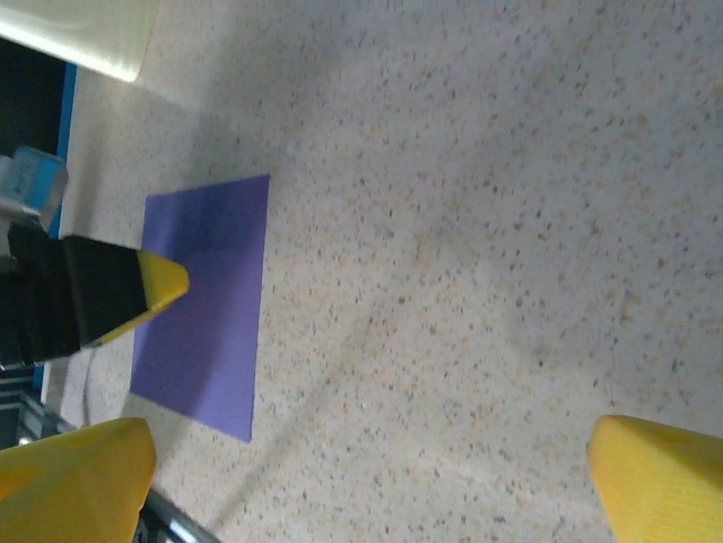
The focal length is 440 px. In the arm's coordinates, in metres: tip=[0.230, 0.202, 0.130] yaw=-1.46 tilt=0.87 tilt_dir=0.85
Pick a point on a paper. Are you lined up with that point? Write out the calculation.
Paper: pixel (194, 353)
Going straight down, the gripper lands at: (548, 387)
Offset right in the image ≈ -0.276 m
Offset up in the image ≈ 0.010 m
Image right, in the arm's axes = (cos(yaw), sin(yaw)) = (cos(-1.46), sin(-1.46)) = (0.111, -0.994)
Image up, in the arm's axes = (-sin(yaw), cos(yaw)) = (0.994, 0.111)
Move = offset right × image right + offset up × image up = -0.276 × (0.111, -0.994) + 0.010 × (0.994, 0.111) = (-0.021, 0.275) m
New position = tip + move = (0.230, 0.202) + (-0.021, 0.275) = (0.209, 0.477) m
Distance to move = √((-0.021)² + 0.275²) = 0.276 m
Lined up (within 0.02 m)? 0.276 ≥ 0.02, so no
